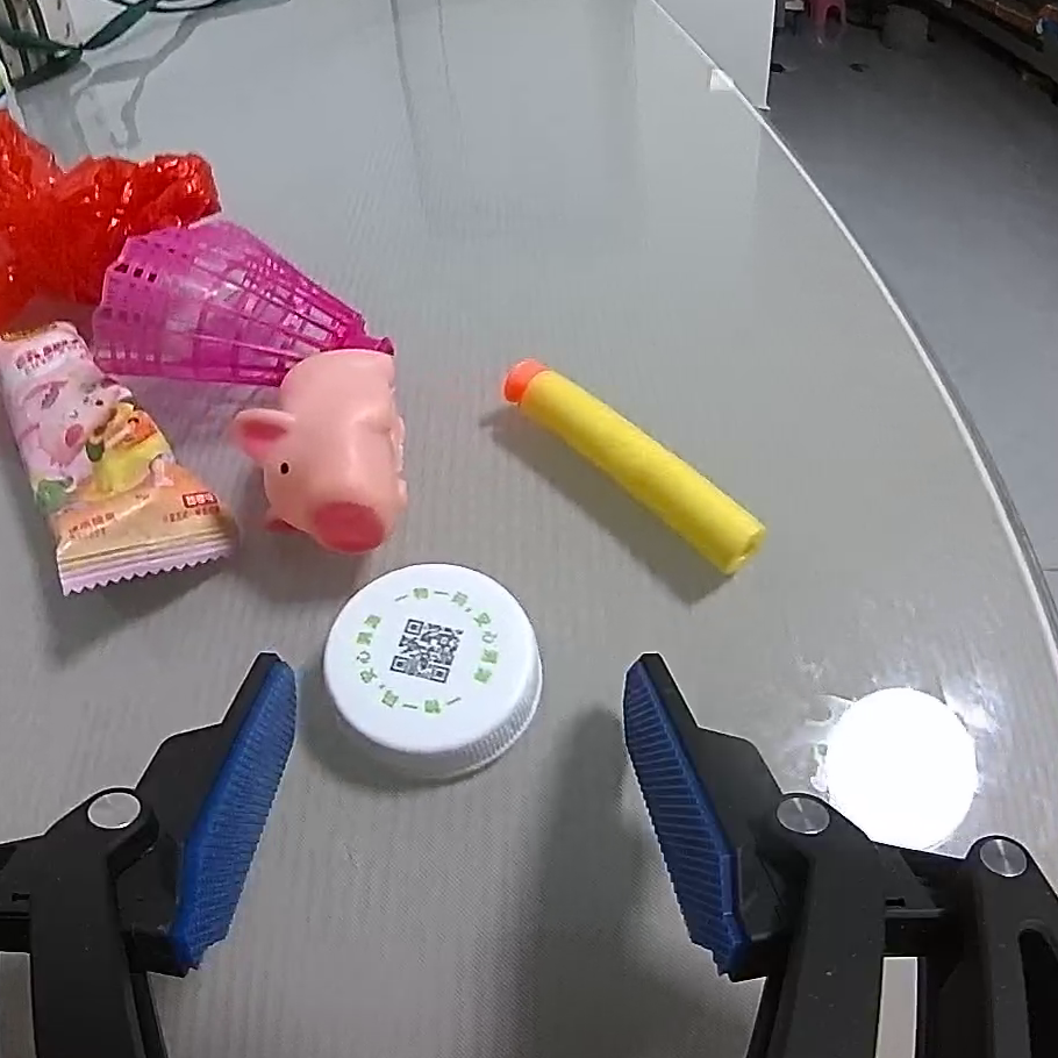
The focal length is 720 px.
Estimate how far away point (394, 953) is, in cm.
10.3
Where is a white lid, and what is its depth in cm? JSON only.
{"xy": [431, 666], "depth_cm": 12.1}
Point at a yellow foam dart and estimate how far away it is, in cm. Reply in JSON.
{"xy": [628, 466], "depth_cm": 14.8}
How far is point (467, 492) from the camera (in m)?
0.163
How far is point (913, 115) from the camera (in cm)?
207.8
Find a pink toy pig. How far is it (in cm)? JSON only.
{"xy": [338, 457], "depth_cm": 13.1}
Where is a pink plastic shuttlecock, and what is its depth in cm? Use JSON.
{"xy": [222, 314], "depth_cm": 16.0}
